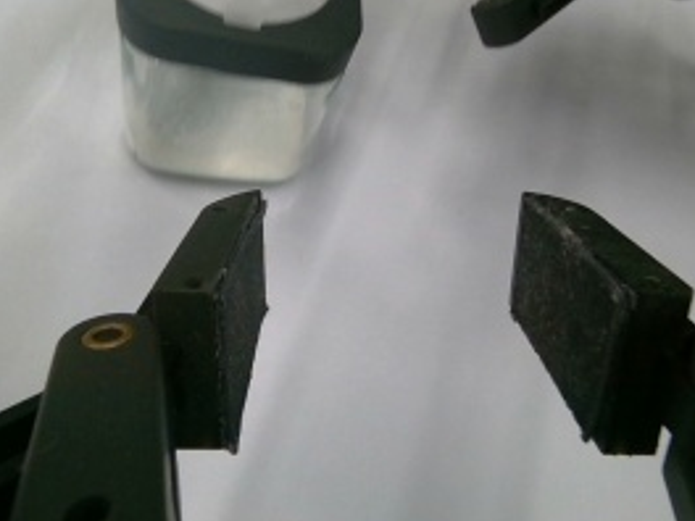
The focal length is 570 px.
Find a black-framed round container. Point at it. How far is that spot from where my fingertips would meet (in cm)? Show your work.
Where the fingertips would meet: at (385, 239), depth ≈ 11.2 cm
Black-framed round container: at (211, 103), depth ≈ 18.5 cm
Ahead = object depth - fingertip depth = 18.5 - 11.2 = 7.3 cm
Right of the fingertips ≈ -5.0 cm
Down from the fingertips ≈ -4.3 cm
Straight-line distance = √(ahead² + right² + down²) = √(7.3² + (-5.0)² + (-4.3)²) = 9.8 cm
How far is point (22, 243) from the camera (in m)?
0.201
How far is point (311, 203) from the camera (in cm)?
24.0
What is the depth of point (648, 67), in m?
0.342
